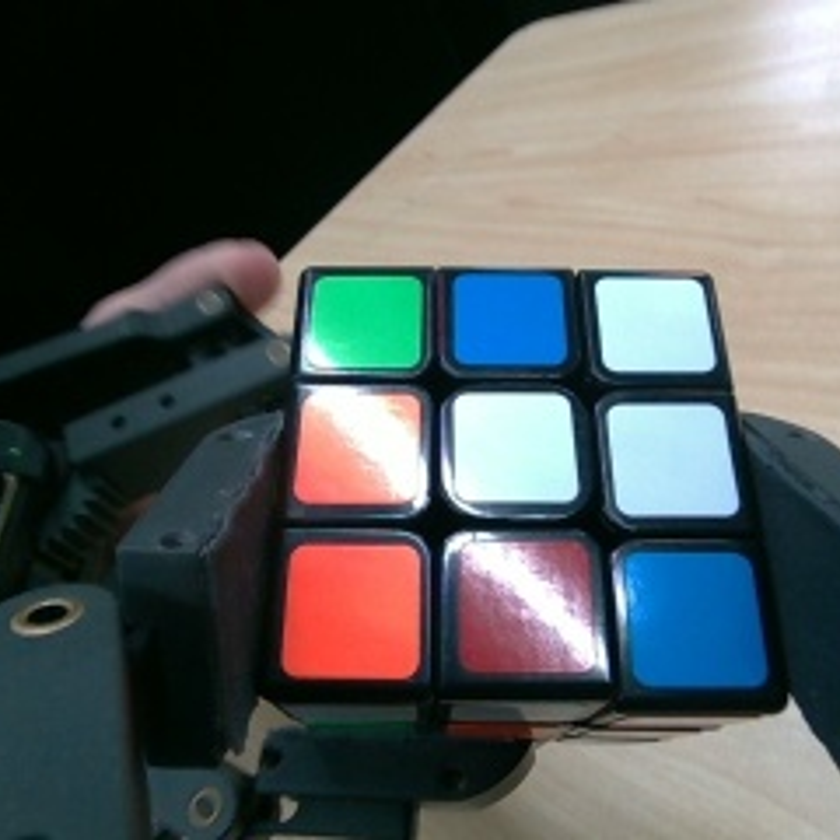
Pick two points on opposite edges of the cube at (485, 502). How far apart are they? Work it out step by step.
Real size ~ 5.5 cm
Edges: (285, 502), (754, 502)
Apparent size = 754 - 285 = 469 px
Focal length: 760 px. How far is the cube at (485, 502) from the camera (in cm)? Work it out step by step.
Depth = focal length * real size / apparent size = 760 * 5.5 / 469 = 8.9 cm
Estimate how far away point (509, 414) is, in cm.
9.3
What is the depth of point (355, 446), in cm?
9.4
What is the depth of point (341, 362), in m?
0.101
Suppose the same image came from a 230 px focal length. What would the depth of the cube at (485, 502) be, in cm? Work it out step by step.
Depth = focal length * real size / apparent size = 230 * 5.5 / 469 = 2.7 cm
